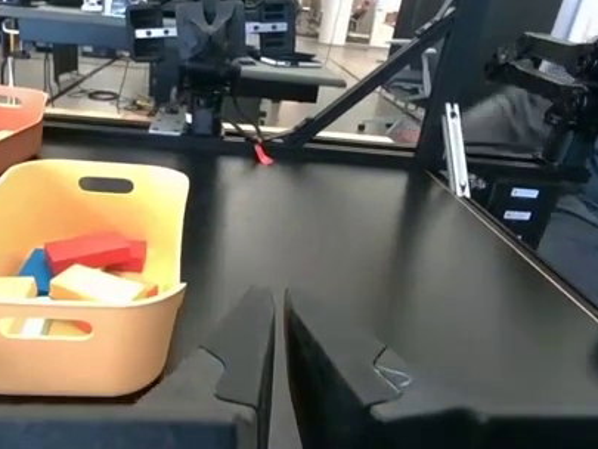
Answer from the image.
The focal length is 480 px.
| the surface at 86,43 range from camera (cm) | 95 |
| the surface at 507,222 / the surface at 59,226 distance (cm) | 73 |
| the surface at 102,278 range from camera (cm) | 32 |
| distance the surface at 86,43 to the surface at 18,362 (cm) | 90 |
| the surface at 585,141 depth from viewpoint (cm) | 84 |
